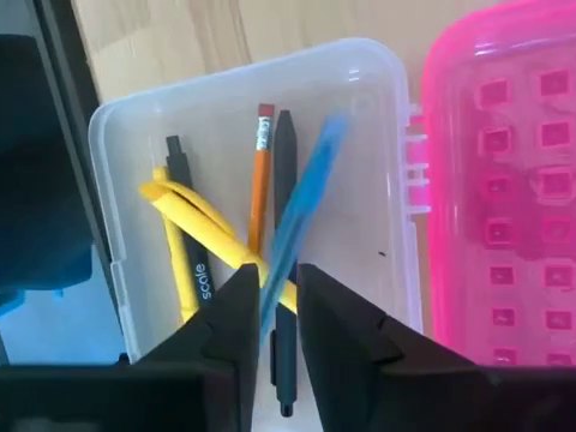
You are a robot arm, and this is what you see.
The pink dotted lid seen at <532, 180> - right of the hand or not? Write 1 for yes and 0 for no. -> 1
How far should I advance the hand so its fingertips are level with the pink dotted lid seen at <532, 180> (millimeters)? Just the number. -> 36
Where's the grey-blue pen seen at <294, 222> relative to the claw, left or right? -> right
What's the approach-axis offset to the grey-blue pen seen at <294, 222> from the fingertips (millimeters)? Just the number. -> 51
